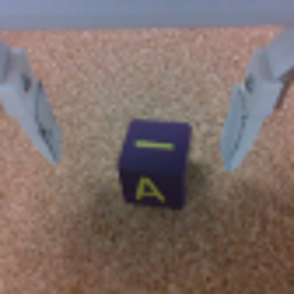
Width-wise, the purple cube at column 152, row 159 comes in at 0.032 m.
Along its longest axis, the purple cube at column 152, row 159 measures 0.048 m.
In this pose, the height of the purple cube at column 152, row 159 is 0.036 m.
